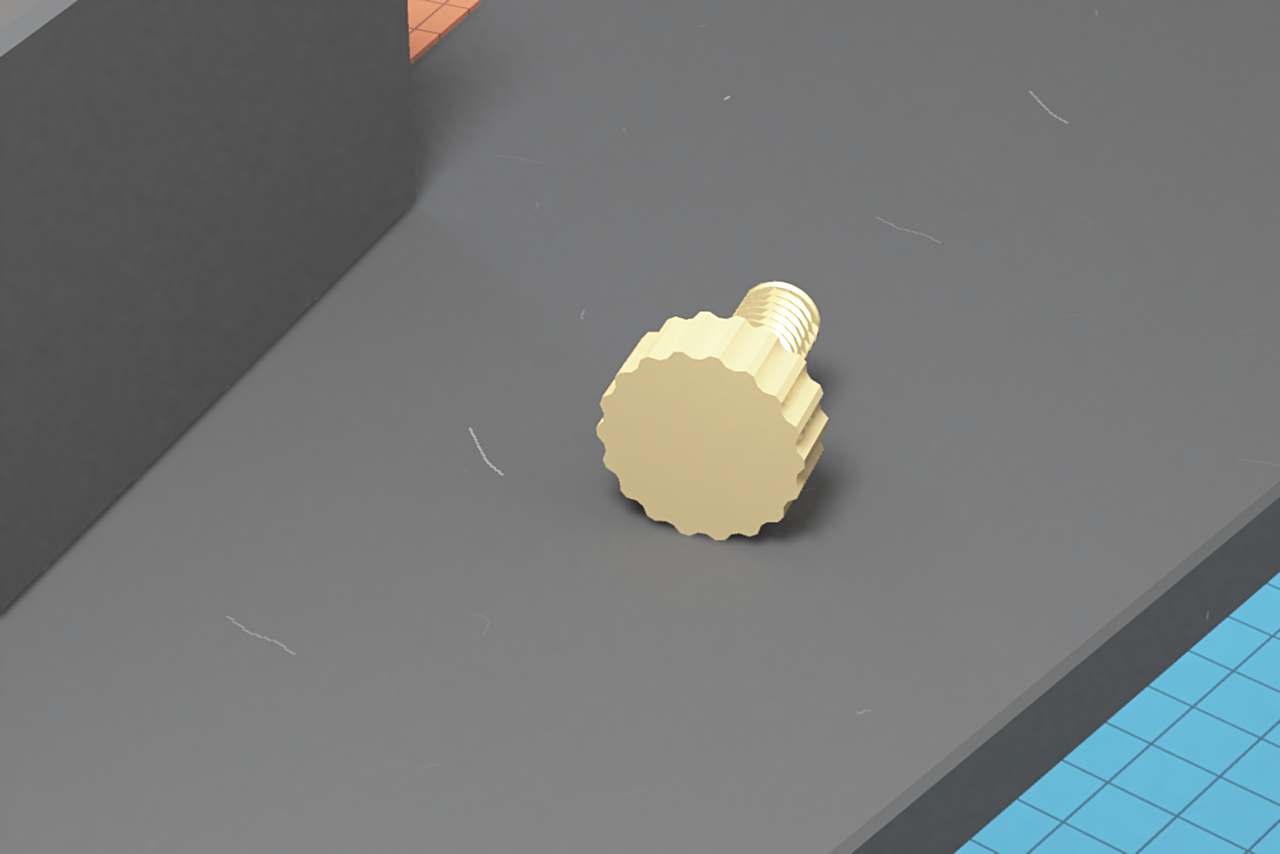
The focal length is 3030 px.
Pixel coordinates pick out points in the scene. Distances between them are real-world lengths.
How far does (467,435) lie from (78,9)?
0.144m

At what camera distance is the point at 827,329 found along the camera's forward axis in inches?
29.60

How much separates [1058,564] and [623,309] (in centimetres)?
14.6

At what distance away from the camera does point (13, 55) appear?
60.7 cm

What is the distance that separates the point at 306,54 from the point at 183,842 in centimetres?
22.0

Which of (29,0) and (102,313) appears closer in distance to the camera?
(102,313)

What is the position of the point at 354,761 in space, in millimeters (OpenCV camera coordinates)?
(-57, 67, 609)

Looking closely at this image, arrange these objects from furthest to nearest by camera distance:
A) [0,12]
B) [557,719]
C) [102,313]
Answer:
[0,12], [102,313], [557,719]

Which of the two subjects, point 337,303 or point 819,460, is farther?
point 337,303

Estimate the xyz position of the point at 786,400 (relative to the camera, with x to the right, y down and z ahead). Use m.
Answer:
(0.032, -0.006, 0.652)

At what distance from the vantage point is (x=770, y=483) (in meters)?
0.661

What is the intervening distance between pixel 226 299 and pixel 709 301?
0.125 m

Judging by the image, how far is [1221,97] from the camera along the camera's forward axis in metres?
0.860

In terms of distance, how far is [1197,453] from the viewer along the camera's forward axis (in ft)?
2.312

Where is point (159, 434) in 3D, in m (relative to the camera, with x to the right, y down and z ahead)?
(-0.111, 0.002, 0.698)

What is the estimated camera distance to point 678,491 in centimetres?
67.1

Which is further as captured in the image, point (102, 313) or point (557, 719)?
point (102, 313)

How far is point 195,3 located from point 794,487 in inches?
6.70

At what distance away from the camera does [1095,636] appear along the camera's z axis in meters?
0.645

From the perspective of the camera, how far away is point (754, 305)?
698 millimetres

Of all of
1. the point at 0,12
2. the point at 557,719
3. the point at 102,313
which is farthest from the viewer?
the point at 0,12

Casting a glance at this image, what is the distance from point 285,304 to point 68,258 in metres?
0.107

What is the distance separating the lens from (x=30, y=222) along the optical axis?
626 millimetres
